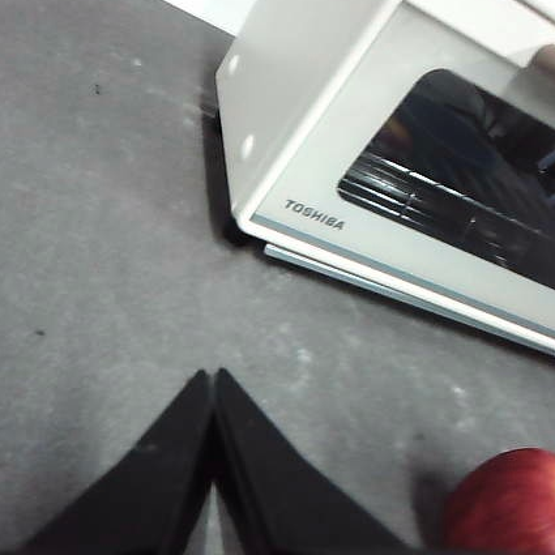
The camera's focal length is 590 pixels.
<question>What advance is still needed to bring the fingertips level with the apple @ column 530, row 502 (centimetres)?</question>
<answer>9.3 cm.</answer>
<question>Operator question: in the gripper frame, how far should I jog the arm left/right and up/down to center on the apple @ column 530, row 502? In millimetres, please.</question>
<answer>134 mm to the right, 121 mm down.</answer>
